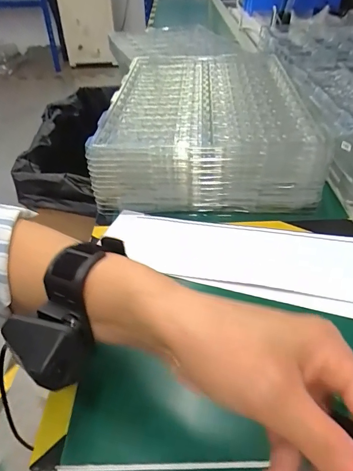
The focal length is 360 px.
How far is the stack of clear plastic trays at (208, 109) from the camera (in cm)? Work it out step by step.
Edge pixels: (85, 143), (331, 141)
Physical size ~ 37.5 cm
Apparent size = sqrt((331 - 85)**2 + (143 - 141)**2) = 246 px
Depth = focal length * physical size / apparent size = 360 * 37.5 / 246 = 54.9 cm
